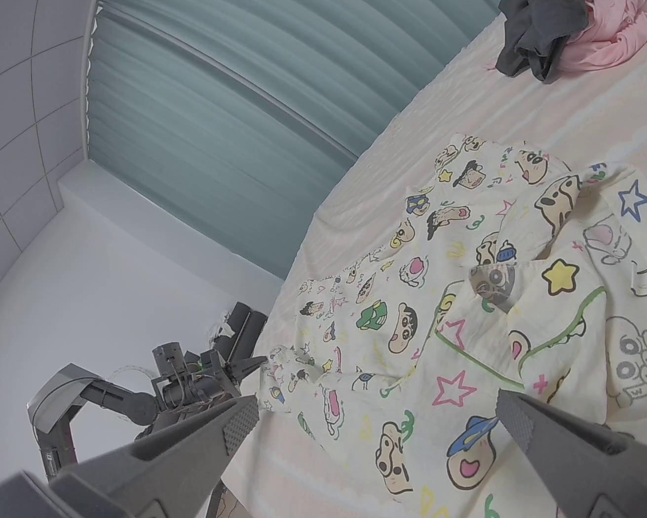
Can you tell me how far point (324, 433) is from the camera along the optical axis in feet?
0.79

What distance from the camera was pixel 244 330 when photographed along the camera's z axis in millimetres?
2361

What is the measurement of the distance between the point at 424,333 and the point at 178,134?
2279mm

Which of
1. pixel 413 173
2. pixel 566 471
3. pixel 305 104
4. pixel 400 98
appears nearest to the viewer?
pixel 566 471

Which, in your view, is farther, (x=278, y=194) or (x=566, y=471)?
(x=278, y=194)

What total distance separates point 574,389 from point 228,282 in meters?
2.67

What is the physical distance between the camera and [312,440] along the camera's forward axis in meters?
0.28

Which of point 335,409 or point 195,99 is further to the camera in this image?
point 195,99

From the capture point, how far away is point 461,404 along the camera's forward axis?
12.8cm

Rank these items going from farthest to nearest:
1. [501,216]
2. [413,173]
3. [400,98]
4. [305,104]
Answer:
[305,104] > [400,98] > [413,173] > [501,216]

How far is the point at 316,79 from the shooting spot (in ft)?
4.41

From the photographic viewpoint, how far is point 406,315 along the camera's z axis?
24.7 cm

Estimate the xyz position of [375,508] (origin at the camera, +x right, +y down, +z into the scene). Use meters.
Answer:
(0.032, 0.199, 0.148)

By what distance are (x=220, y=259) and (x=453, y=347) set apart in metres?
2.67

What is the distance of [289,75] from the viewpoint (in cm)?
136.1

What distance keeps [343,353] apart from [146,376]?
244.0 centimetres

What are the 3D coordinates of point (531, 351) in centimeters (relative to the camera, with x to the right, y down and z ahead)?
(11.2, 5.0, 10.5)

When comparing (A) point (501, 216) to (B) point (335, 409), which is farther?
(B) point (335, 409)

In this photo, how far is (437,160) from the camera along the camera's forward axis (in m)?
0.35

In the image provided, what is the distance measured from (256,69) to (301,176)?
78.3cm

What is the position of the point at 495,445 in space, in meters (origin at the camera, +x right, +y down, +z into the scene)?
(0.085, 0.097, 0.093)

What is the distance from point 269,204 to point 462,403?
2.13 meters

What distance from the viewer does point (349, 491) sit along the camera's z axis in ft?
0.60
